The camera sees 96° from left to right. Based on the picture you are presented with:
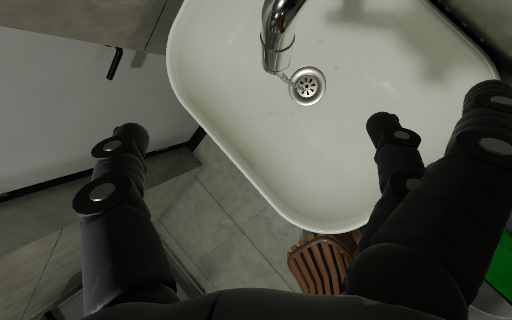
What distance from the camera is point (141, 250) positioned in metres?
0.070

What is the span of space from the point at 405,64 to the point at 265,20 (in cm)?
30.8

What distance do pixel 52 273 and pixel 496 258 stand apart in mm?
1776

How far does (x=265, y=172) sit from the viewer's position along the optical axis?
46.1cm

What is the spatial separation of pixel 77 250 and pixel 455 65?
1.589 m

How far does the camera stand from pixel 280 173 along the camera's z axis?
474 millimetres

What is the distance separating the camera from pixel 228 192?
1.603 meters

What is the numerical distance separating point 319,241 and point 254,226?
579mm

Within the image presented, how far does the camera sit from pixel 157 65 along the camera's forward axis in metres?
0.832

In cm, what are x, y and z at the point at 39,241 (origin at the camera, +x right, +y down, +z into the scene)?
(-77.9, 29.3, 82.5)

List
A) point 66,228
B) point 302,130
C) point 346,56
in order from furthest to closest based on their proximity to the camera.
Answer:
point 66,228, point 302,130, point 346,56

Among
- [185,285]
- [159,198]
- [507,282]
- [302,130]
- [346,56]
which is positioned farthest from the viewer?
[185,285]

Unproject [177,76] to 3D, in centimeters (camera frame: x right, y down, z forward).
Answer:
(-15.7, -16.7, 45.8)

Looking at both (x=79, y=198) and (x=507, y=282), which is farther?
(x=507, y=282)

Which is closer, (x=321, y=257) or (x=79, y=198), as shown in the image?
(x=79, y=198)

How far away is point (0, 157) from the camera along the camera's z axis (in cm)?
67.5

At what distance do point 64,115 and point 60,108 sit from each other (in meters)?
0.036

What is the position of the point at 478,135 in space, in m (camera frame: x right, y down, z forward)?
(0.064, -0.007, 0.066)

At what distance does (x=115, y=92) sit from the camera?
2.598 ft

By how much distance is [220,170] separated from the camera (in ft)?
5.190

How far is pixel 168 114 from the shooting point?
1.151 metres

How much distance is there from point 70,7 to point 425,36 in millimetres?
504
